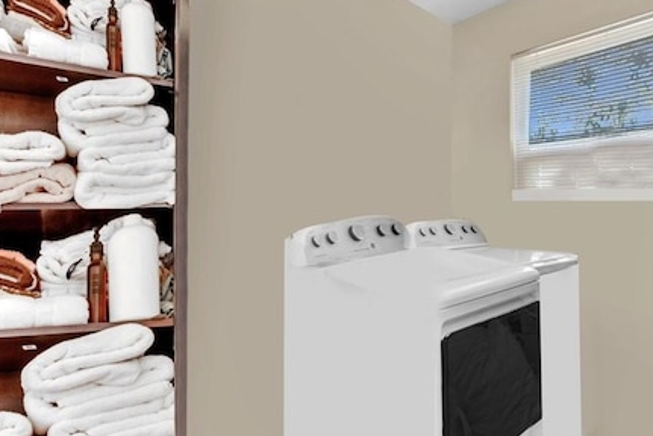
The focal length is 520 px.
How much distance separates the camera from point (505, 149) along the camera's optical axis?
2182 millimetres

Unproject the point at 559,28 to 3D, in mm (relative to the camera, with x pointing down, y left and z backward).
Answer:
(-718, -876, -2015)

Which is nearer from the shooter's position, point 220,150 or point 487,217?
point 220,150

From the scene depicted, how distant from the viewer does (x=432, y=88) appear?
2.32 metres

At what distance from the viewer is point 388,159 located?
2.21 m

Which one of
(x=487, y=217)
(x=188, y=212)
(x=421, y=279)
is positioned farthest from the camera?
(x=487, y=217)

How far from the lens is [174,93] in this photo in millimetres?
1434

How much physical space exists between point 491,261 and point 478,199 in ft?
2.41

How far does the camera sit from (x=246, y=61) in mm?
1724

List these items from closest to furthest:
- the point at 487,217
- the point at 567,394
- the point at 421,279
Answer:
1. the point at 421,279
2. the point at 567,394
3. the point at 487,217

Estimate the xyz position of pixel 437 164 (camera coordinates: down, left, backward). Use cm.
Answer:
(-24, -49, -234)

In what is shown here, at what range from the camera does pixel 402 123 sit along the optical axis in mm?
2246

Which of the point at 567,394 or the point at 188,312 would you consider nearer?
the point at 188,312

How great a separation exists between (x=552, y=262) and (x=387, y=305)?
0.78 m

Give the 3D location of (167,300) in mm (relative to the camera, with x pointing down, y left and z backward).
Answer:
(231, 448, -1446)

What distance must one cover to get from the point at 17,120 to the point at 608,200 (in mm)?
1901

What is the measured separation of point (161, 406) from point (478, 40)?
6.18 ft

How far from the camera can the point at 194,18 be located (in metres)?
1.60

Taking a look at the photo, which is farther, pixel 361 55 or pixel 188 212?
pixel 361 55

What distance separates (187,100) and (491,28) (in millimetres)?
1405

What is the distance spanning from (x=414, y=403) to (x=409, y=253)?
0.50 meters

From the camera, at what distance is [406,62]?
2.26 metres

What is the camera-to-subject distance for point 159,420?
138 centimetres
